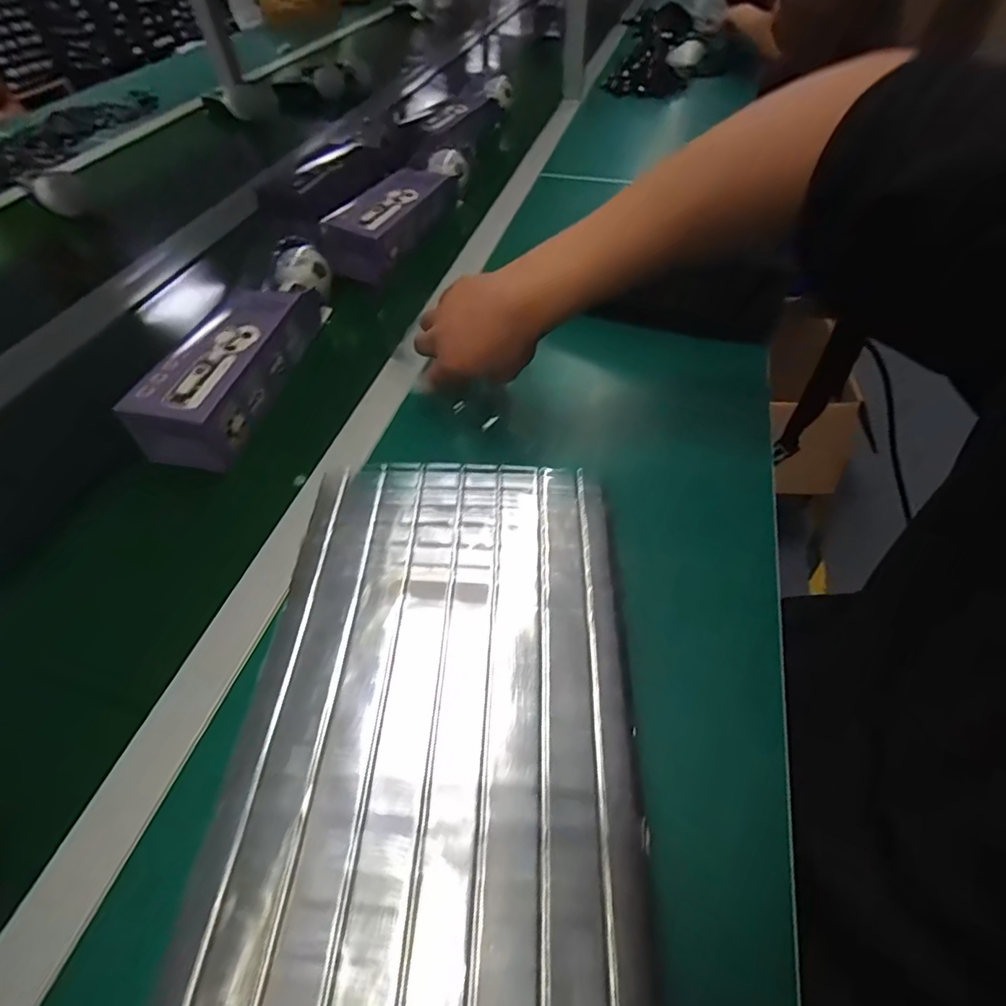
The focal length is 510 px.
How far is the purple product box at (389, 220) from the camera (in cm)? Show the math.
Opposite edges: (330, 267), (456, 180)
Real size ≈ 20.2 cm
Size in the image = √((456 − 330)² + (267 − 180)²) = 153 px
Depth = focal length × real size / size in the image = 510 × 20.2 / 153 = 67.3 cm
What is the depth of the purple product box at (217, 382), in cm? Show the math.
Opposite edges: (147, 459), (321, 299)
Real size ≈ 23.0 cm
Size in the image = √((321 − 147)² + (459 − 299)²) = 236 px
Depth = focal length × real size / size in the image = 510 × 23.0 / 236 = 49.7 cm
